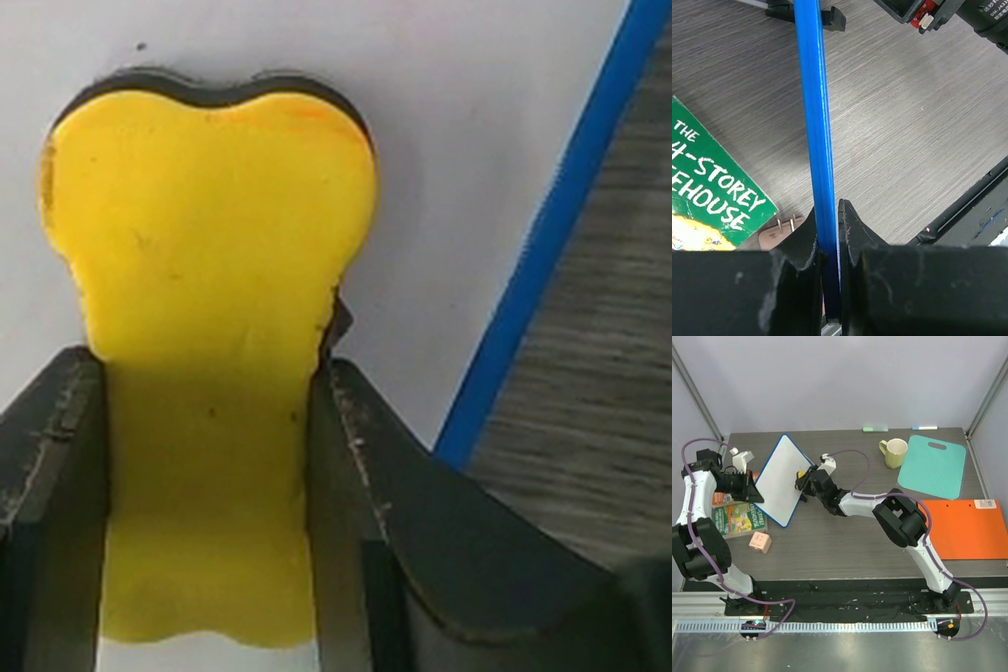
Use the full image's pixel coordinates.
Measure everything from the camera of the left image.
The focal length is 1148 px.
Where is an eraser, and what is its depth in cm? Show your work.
Pixel: (206, 208)
Endpoints: (190, 636), (212, 90)
Size in pixels = √((212 − 190)² + (636 − 90)²) = 546 px
Actual size ≈ 6.7 cm
Distance from the camera = focal length × actual size ÷ size in pixels = 1148 × 6.7 ÷ 546 = 14.1 cm
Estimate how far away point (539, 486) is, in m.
0.18
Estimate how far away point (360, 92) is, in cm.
14.6
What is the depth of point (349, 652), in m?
0.09
